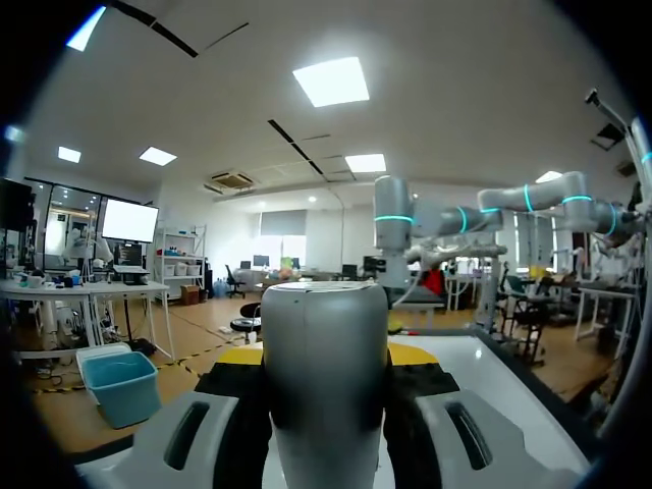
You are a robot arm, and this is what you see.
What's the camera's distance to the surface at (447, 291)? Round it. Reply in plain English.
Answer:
Maybe 14 ft.
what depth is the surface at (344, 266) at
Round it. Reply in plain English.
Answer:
Approximately 16 ft.
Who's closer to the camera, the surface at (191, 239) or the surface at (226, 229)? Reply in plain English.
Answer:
Pretty sure it's the surface at (191, 239).
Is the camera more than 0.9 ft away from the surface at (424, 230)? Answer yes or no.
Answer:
yes
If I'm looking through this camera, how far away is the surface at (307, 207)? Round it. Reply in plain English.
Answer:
17 ft.
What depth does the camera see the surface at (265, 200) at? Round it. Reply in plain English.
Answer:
Around 16 ft.
